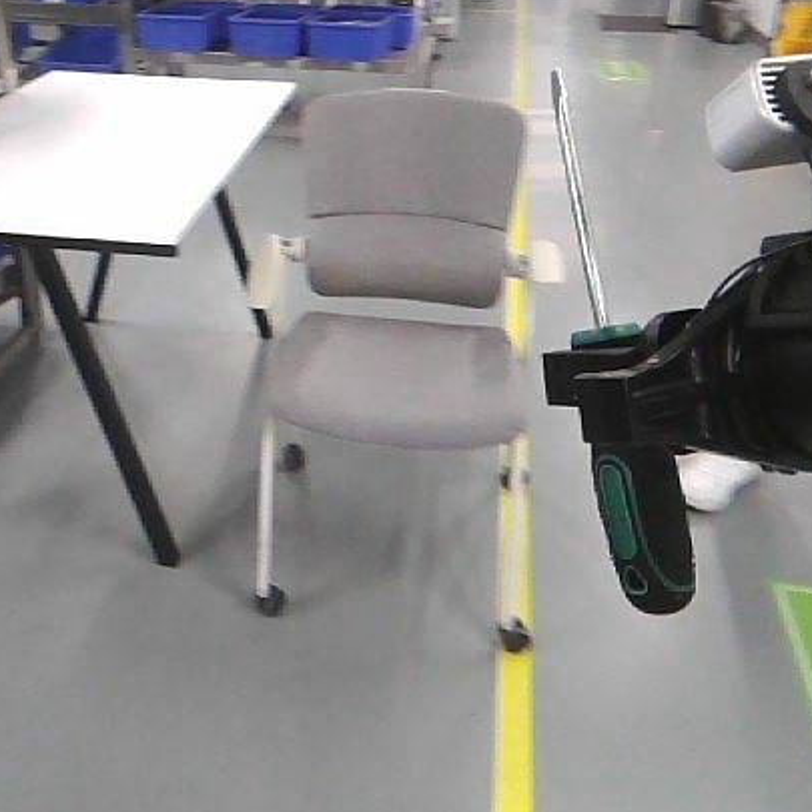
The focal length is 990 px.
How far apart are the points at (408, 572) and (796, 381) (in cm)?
174.6
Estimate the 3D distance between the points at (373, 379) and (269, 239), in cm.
38.0
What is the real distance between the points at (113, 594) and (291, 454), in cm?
57.6
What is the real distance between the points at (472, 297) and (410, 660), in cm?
71.2
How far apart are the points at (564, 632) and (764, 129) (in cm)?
177.6
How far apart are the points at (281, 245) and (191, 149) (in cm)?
28.7
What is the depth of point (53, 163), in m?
1.997
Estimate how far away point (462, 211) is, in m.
1.995
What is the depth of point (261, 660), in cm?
177.6
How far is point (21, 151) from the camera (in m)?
2.067
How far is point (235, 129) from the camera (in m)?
2.215
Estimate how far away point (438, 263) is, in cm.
199.5
